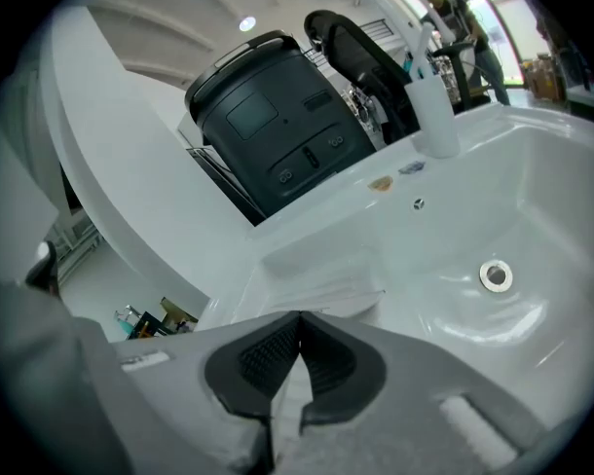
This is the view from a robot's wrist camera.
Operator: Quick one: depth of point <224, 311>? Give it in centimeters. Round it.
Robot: It's about 20 centimeters away.
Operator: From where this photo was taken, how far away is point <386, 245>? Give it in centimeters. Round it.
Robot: Depth: 19 centimeters.
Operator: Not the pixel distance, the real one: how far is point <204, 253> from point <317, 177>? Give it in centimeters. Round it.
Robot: Somewhere around 45 centimeters.
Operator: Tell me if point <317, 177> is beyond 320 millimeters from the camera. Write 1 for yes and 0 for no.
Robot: 1
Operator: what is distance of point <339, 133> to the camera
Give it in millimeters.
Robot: It's 465 millimeters away.
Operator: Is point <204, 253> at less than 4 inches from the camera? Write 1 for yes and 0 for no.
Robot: 0
